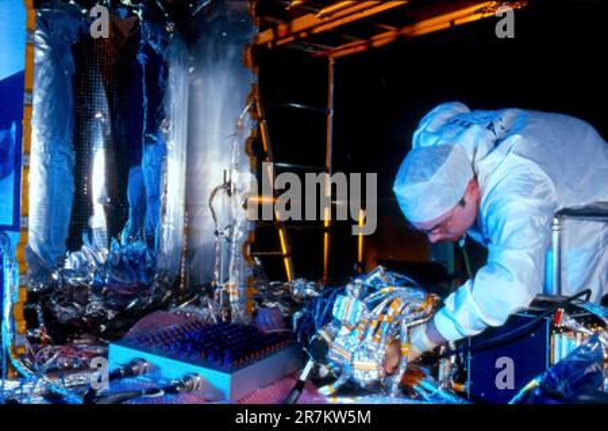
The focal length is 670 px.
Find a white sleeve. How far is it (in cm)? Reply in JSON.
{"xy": [504, 260], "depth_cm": 177.6}
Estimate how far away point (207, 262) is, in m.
2.764
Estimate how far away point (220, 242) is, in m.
2.693
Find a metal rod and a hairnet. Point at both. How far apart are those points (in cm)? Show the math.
Metal rod: at (328, 170), depth ~ 457.5 cm
Hairnet: at (431, 181), depth ~ 196.7 cm
Offset in the image plane ~ 28.8 cm
Depth offset = 457.5 - 196.7 = 260.8 cm
Total distance = sqrt(offset in the image plane**2 + depth offset**2) = sqrt(28.8**2 + 260.8**2) = 262.4 cm
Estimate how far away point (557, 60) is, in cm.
361.9
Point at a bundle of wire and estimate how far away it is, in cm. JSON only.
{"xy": [368, 327], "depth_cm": 171.6}
